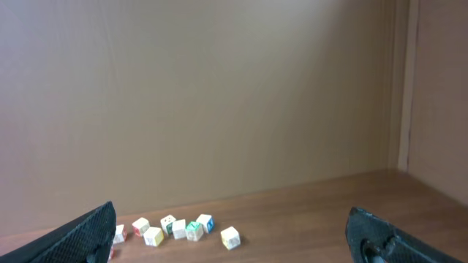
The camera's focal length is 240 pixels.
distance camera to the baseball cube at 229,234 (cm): 51.0
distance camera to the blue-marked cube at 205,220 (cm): 57.1
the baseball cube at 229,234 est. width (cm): 4.0
